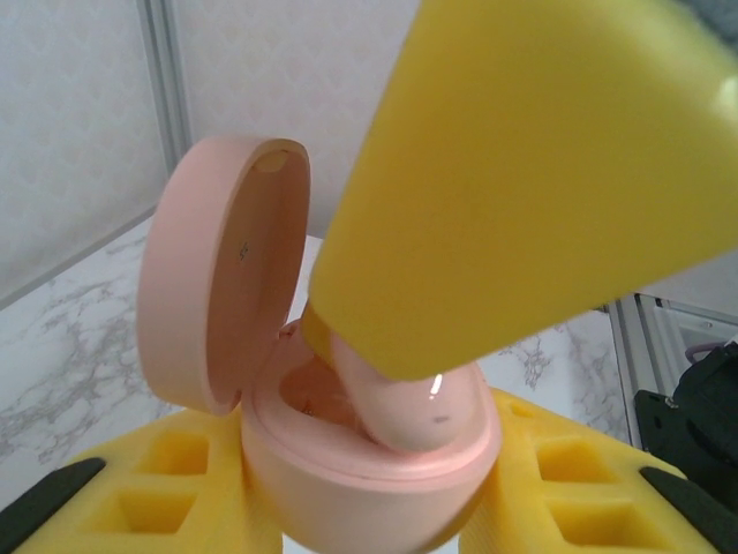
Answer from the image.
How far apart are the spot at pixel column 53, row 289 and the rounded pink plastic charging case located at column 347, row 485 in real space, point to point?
about 64.0 cm
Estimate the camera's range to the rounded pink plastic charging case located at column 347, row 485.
about 5.1 cm
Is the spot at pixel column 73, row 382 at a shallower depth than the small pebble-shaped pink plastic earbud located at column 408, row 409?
no
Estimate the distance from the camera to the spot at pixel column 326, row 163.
about 71.6 cm
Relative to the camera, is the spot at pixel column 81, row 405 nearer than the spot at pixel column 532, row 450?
no
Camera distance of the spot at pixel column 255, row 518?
about 6.4 cm
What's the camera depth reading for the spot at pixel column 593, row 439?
about 6.6 cm
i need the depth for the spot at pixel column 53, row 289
about 55.8 cm
